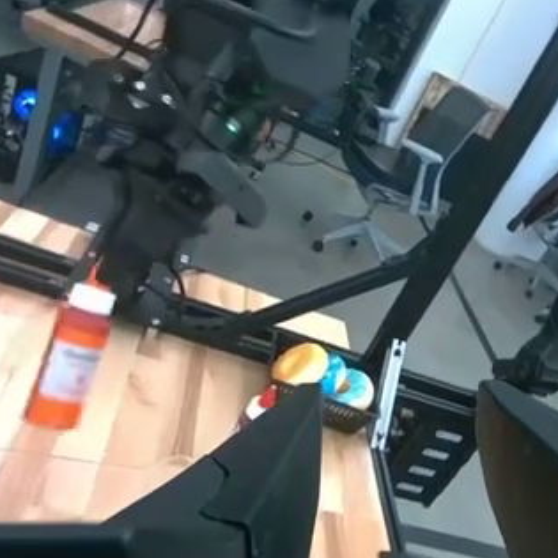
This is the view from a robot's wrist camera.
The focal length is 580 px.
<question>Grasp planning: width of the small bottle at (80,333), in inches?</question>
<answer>~1.2 in</answer>
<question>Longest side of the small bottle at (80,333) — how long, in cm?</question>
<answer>~9.6 cm</answer>
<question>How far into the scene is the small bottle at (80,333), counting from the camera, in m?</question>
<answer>~0.373 m</answer>
